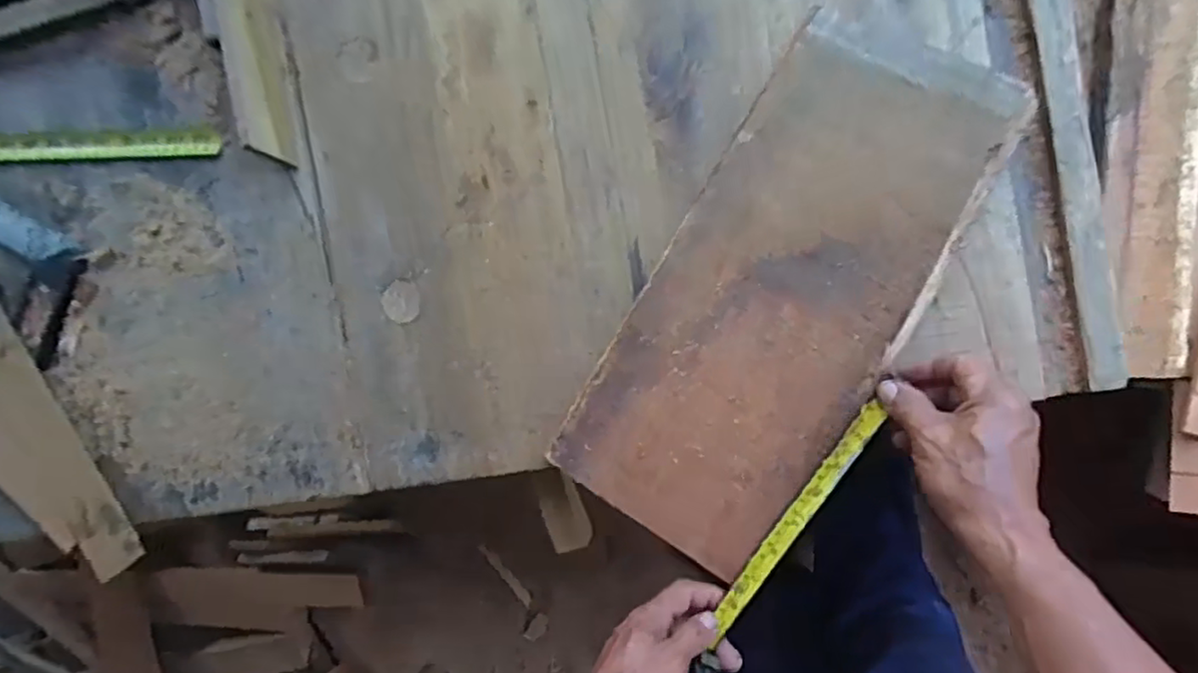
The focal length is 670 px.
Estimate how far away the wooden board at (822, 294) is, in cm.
47.4
